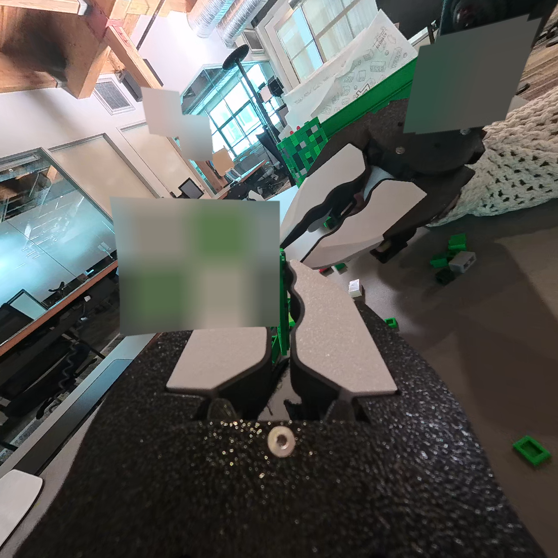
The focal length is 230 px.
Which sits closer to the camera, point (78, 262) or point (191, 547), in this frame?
Point (191, 547)
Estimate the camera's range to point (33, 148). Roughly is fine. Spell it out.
Two hundred ninety-nine centimetres
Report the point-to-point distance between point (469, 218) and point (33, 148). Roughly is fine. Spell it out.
Four hundred sixty-two centimetres
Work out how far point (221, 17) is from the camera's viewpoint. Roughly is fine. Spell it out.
Three hundred eighty centimetres
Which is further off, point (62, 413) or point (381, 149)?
Point (62, 413)
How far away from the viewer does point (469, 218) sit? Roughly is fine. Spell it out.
Twenty-two centimetres
